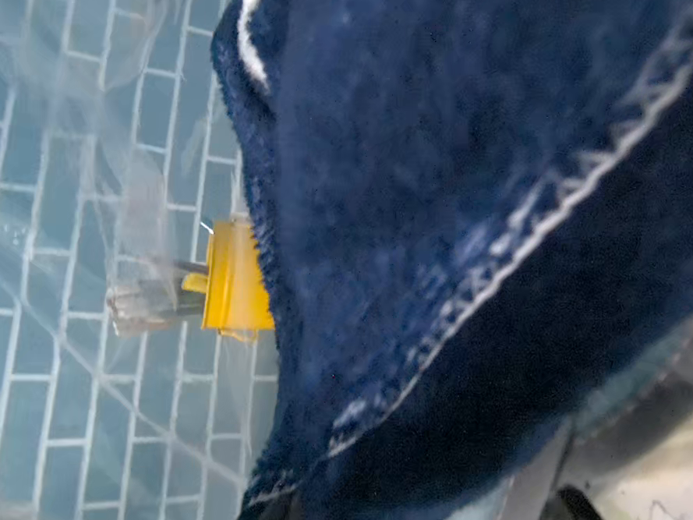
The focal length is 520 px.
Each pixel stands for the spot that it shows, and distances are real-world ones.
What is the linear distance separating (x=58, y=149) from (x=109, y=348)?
0.217 meters

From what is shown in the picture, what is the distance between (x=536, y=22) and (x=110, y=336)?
655 millimetres

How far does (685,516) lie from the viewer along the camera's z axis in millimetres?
143

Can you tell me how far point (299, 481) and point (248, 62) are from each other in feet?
0.429

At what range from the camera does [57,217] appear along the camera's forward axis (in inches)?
24.65

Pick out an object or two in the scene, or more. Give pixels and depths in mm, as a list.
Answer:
- blanket [549, 49]: 53 mm

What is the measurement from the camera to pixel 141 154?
0.655 metres

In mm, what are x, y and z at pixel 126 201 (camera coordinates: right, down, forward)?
(-252, -67, 647)

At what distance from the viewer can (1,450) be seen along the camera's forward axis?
60.3 centimetres

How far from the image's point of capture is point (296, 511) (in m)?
0.094

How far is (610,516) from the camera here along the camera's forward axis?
0.556 feet

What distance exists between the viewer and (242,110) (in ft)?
0.659

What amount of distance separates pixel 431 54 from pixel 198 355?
0.638m

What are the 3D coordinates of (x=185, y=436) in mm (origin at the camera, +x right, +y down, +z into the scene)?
(-180, 187, 657)

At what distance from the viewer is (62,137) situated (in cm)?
63.0
